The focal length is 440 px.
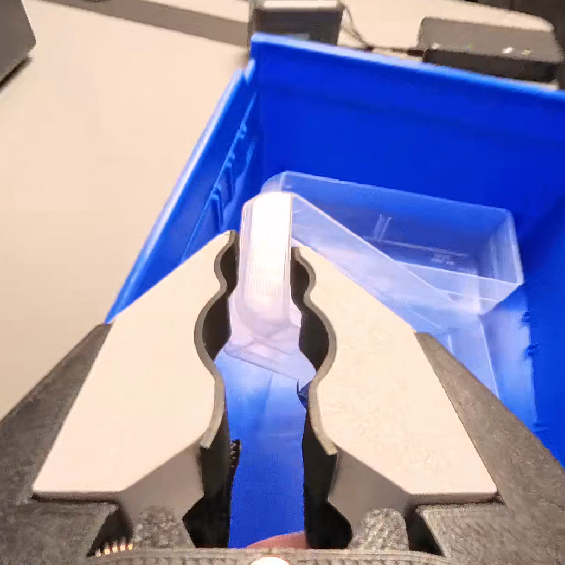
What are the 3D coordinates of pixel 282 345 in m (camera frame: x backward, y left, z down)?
(-0.154, 0.000, 0.023)

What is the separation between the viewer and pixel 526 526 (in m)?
0.062

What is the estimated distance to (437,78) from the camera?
23.8 cm

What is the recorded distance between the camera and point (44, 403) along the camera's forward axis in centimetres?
7.5

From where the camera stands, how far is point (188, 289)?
106 mm

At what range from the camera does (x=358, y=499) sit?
0.070 metres

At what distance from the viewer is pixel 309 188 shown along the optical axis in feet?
0.910

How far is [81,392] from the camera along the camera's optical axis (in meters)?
0.078

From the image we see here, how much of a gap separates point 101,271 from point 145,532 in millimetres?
236

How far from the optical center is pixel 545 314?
0.256 metres

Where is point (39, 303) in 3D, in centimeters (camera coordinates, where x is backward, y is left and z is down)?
(-25.5, 14.4, 1.3)

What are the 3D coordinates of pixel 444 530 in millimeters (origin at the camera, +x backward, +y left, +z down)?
(-61, -22, 34)

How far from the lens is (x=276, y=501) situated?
0.208 meters
